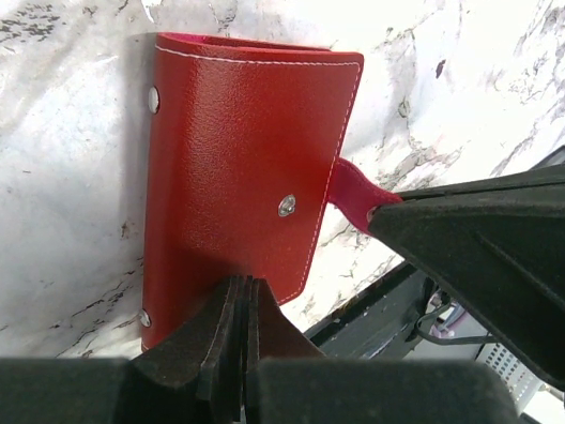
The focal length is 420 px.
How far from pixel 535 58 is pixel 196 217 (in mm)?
327

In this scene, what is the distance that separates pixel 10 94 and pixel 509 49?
300mm

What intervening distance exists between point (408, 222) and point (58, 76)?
0.116 m

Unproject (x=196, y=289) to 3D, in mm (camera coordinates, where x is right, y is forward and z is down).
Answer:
(-28, 136, 25)

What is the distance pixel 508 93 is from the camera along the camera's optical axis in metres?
0.324

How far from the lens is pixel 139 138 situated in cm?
11.7

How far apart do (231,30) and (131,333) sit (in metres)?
0.106

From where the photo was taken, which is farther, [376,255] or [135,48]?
[376,255]

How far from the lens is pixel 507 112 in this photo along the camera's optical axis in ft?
1.120

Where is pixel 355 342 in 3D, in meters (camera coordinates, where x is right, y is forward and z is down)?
(0.056, 0.317, 0.099)

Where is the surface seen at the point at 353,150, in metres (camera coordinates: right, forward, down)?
(0.033, 0.201, -0.029)

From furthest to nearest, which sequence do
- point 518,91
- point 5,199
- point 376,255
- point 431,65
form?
point 518,91 > point 376,255 > point 431,65 > point 5,199

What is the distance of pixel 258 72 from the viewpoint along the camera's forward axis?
0.364ft

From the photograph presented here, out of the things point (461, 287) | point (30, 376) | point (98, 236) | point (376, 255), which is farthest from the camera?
point (376, 255)

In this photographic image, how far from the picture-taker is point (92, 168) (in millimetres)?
111

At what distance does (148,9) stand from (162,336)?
0.099 m

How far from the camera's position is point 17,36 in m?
0.087

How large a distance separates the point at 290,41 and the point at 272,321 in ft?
0.311

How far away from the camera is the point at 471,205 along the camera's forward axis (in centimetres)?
13.6

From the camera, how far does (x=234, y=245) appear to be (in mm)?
139

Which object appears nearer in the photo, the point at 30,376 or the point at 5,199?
the point at 30,376

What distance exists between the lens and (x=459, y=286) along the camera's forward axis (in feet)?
0.488
